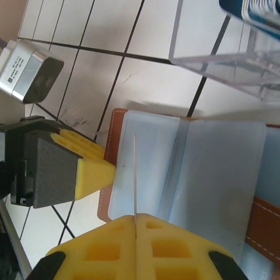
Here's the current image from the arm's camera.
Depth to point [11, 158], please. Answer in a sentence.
Point [11, 158] is at a depth of 16.7 centimetres.

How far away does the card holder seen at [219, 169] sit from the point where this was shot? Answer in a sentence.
Measured from the camera, the card holder seen at [219, 169] is 13.2 centimetres away.

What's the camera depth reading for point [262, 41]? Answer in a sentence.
Relative to the camera, point [262, 41] sits at a depth of 14.1 centimetres.

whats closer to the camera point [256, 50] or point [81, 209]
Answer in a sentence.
From the camera's viewpoint, the closer of point [256, 50] and point [81, 209] is point [256, 50].

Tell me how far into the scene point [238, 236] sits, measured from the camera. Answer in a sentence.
Seen from the camera, point [238, 236] lies at a depth of 12.0 centimetres.

